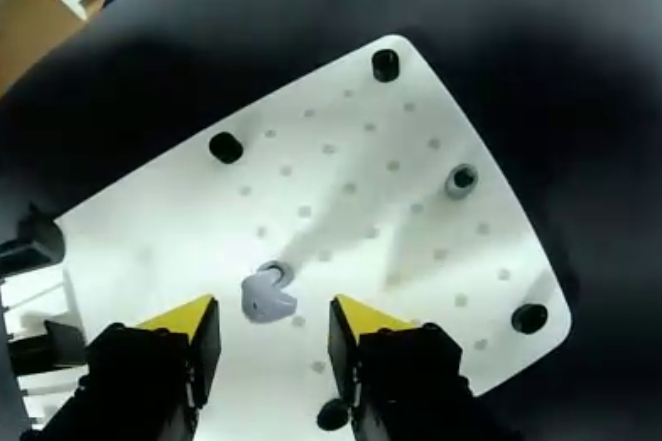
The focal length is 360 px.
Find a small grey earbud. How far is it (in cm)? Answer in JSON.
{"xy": [267, 294], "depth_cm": 11.0}
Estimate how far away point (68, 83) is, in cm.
23.9
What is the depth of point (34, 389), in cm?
15.3
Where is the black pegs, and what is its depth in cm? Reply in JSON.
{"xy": [529, 320], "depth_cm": 10.0}
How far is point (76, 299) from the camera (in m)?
0.163
